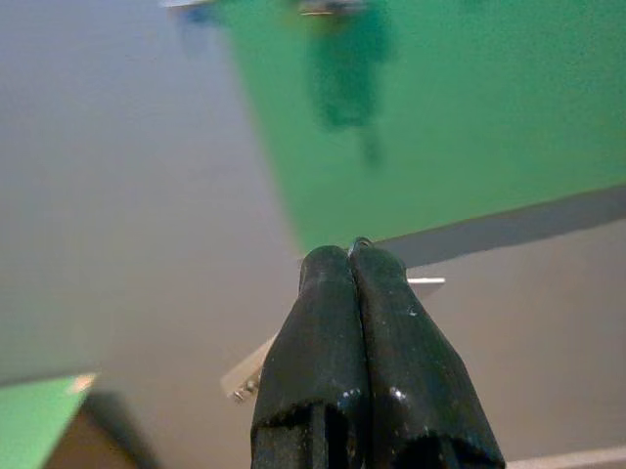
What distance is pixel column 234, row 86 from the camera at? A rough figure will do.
34 cm
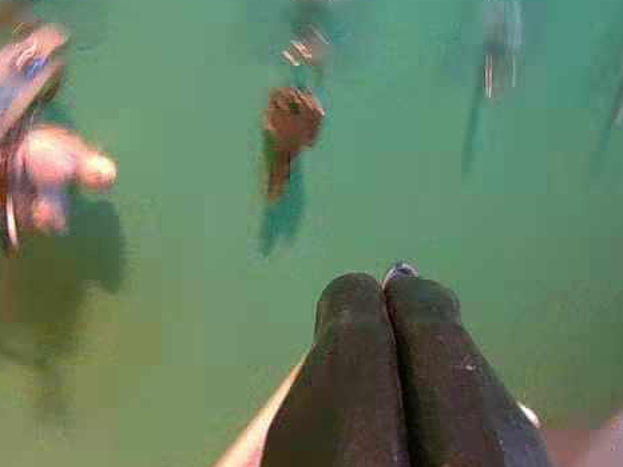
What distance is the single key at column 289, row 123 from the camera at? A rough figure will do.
22 cm
